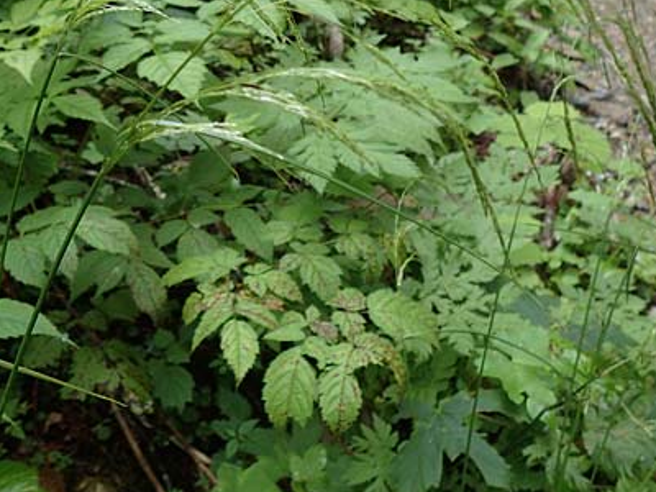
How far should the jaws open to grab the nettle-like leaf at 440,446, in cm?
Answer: 8.5
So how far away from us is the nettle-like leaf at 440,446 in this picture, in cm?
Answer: 75.9
